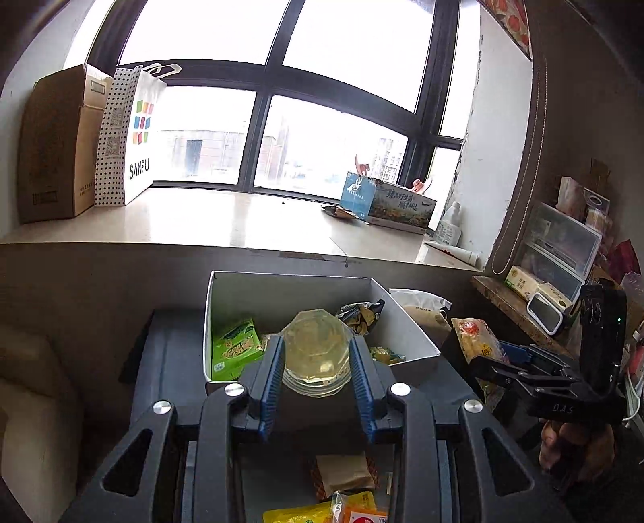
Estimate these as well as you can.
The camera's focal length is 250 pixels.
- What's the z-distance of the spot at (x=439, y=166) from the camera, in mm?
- Somewhere near 948 mm.
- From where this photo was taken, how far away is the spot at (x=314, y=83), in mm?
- It's 734 mm away.
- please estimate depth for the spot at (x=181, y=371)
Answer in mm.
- The spot at (x=181, y=371) sits about 312 mm away.
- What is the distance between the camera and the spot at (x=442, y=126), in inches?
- About 35.6 in from the camera.
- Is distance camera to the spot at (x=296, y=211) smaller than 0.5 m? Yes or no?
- No
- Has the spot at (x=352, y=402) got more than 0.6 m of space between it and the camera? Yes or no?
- No
